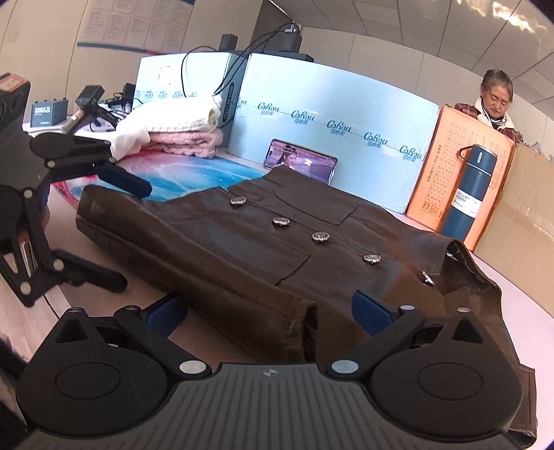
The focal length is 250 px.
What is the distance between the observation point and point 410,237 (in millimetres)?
352

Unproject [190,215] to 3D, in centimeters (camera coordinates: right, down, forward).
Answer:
(-8.3, -1.6, 27.1)

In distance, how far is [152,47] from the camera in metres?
1.86

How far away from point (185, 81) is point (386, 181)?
25.45 inches

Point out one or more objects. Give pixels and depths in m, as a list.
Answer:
- blue flask (467, 194): 0.405 m
- blue mat (194, 173): 0.439 m
- phone (300, 163): 0.583 m

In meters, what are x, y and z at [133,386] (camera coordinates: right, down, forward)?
(-0.030, 0.035, 0.045)

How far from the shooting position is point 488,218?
1.403 ft

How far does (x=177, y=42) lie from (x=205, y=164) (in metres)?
2.54

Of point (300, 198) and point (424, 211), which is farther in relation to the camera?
point (424, 211)

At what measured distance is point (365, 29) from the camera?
2.93 m

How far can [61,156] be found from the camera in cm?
16.2

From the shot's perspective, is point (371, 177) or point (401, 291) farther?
point (371, 177)

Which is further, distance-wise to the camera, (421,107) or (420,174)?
(420,174)

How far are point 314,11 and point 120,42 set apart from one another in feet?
9.66

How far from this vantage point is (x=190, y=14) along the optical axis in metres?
1.97

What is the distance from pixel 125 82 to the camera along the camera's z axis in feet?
6.01

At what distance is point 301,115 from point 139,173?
38.2 centimetres

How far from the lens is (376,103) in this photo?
49.1 cm
